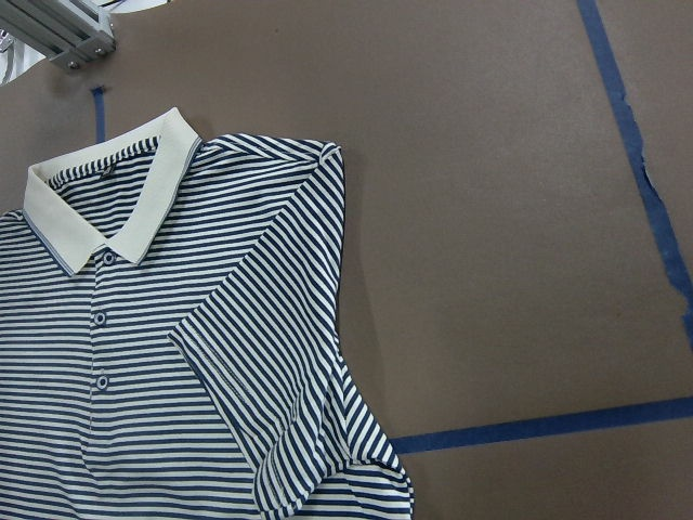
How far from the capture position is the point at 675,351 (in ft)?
0.865

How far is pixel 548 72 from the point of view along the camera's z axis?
1.046 feet

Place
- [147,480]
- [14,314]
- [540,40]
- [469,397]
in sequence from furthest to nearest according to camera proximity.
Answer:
[14,314] > [147,480] > [540,40] > [469,397]

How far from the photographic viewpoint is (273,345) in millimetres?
348

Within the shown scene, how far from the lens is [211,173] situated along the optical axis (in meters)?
0.392

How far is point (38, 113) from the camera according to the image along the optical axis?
1.606ft

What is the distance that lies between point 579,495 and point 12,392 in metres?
0.439

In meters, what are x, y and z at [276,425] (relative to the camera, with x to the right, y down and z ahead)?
(-0.048, 0.111, 0.334)

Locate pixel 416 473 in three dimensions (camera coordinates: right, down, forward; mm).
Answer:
(41, 129, 299)

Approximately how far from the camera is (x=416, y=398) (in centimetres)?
30.8

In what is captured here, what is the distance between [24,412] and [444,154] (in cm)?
39.7

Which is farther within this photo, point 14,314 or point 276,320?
point 14,314

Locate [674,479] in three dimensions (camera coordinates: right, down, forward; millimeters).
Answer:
(166, 112, 253)

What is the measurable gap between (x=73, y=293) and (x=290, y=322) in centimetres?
20.9

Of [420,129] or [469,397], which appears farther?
[420,129]

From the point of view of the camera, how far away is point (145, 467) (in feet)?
1.186

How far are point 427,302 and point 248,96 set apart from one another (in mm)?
222

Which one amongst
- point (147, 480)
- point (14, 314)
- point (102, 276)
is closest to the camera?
point (147, 480)

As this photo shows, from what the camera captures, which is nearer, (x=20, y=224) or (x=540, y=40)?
(x=540, y=40)

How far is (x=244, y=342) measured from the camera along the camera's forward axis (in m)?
0.357

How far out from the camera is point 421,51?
354 millimetres

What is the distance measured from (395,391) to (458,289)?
0.246ft

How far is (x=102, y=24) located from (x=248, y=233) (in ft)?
0.810
